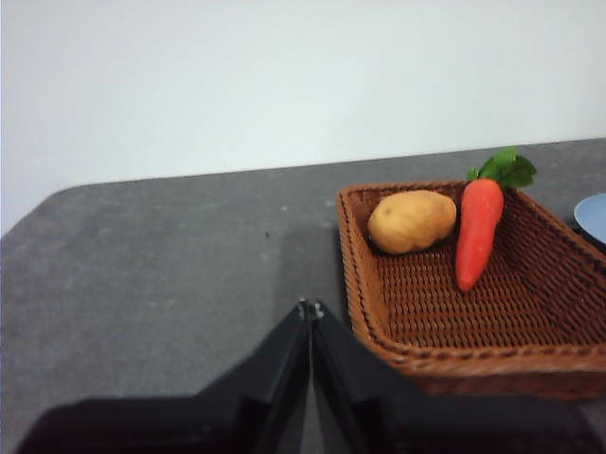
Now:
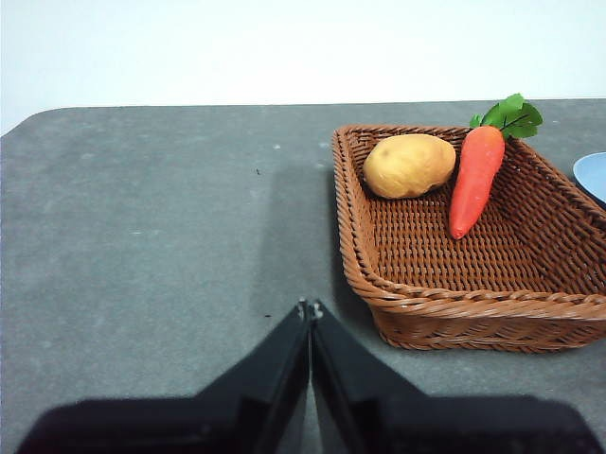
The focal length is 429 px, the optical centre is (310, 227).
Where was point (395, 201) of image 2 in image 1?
[401, 256]
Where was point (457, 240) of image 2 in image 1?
[465, 292]
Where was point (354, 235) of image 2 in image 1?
[361, 297]
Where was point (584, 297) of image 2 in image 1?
[590, 348]
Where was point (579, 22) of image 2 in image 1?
[566, 69]
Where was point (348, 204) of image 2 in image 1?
[354, 266]
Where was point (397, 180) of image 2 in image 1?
[401, 236]
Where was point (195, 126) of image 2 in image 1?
[206, 194]
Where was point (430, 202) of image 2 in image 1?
[436, 255]
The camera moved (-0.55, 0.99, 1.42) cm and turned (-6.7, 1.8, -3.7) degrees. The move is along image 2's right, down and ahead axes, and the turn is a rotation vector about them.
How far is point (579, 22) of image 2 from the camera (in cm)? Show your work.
Match in image 1: (566, 69)
Lens distortion: small
Corrected for the turn = (566, 69) rotated by (6.7, -1.8, 3.7) degrees = (572, 30)
Parallax in y = 30 - 22 = 8 px, too small to triangulate
Depth by eye ≈ 68.9 cm
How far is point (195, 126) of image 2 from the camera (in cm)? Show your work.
Match in image 1: (206, 194)
Lens distortion: small
Corrected for the turn = (206, 194) rotated by (6.7, -1.8, 3.7) degrees = (194, 135)
Parallax in y = 135 - 126 = 9 px, too small to triangulate
Depth by eye ≈ 62.6 cm
